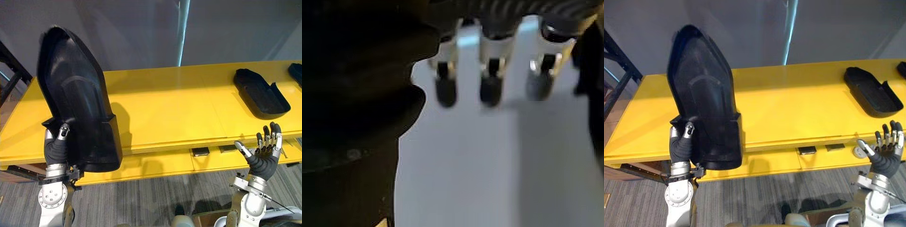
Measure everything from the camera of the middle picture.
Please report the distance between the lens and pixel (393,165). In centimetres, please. 7.4 cm
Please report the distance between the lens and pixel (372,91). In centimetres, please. 6.0 cm
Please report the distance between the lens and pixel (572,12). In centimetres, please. 10.4 cm
